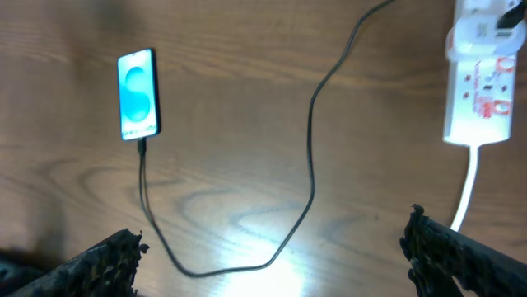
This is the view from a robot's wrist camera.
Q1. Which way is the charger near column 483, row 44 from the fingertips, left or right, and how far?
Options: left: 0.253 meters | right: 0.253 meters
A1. right: 0.253 meters

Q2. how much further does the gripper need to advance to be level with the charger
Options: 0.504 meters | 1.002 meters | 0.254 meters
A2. 0.254 meters

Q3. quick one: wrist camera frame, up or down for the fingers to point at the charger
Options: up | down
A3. up

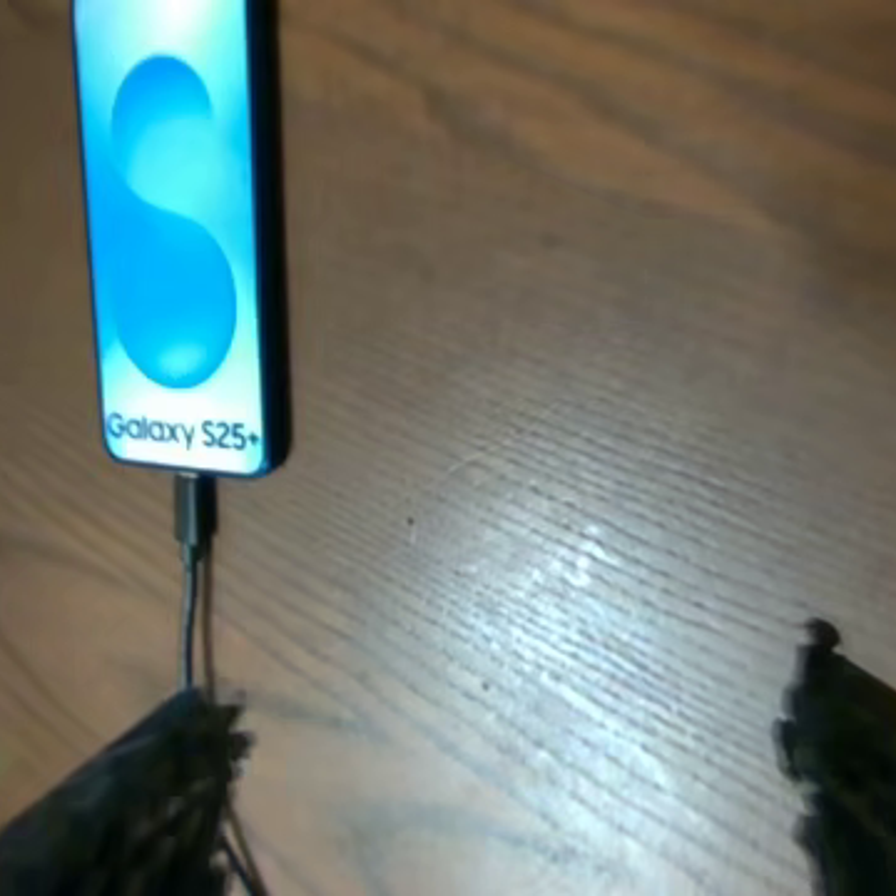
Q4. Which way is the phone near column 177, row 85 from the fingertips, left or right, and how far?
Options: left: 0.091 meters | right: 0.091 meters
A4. left: 0.091 meters

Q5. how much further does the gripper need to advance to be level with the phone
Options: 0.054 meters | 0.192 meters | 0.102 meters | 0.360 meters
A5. 0.192 meters

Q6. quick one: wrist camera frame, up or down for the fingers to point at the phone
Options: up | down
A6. up

